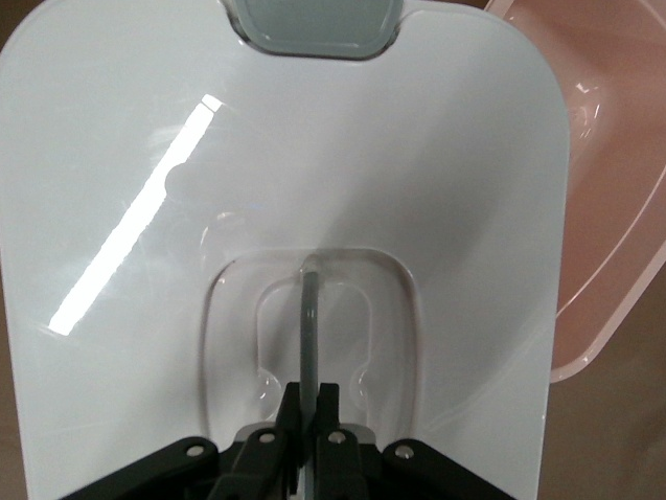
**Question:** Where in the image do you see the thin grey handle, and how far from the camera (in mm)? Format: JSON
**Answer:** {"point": [311, 322], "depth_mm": 153}

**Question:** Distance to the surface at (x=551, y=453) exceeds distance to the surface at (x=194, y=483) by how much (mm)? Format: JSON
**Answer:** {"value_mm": 410}

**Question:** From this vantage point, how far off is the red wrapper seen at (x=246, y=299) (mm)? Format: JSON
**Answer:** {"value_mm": null}

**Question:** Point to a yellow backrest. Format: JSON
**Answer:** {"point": null}

